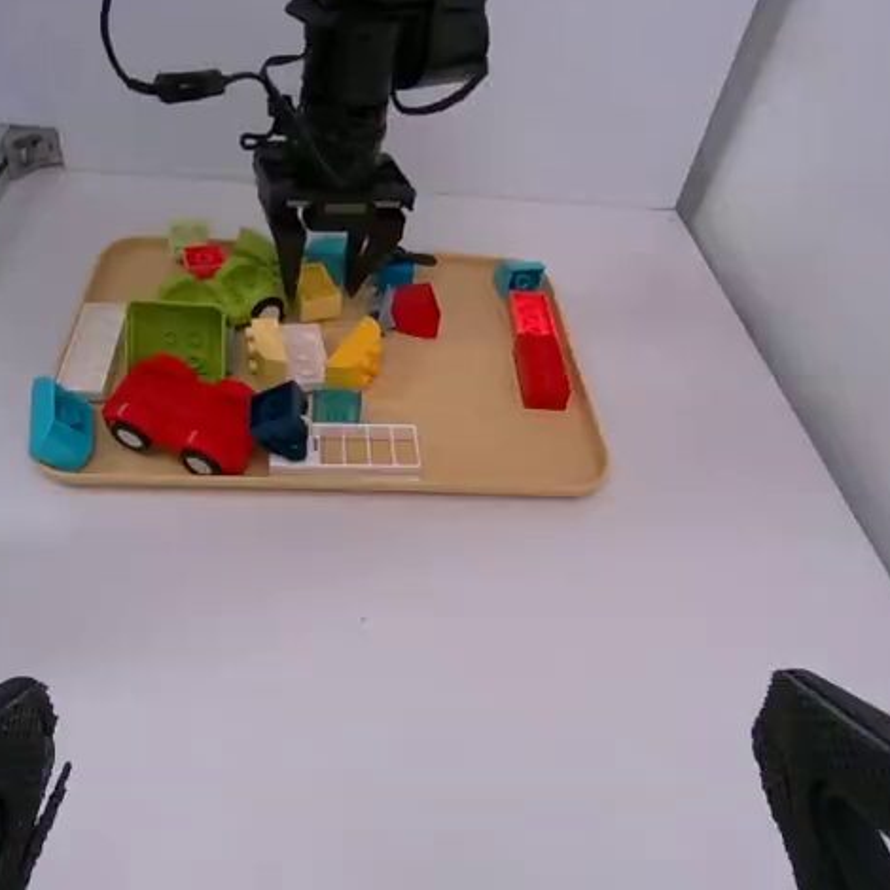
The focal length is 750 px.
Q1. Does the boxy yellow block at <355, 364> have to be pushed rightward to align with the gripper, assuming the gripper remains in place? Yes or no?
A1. yes

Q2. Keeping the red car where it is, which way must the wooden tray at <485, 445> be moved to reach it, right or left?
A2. left

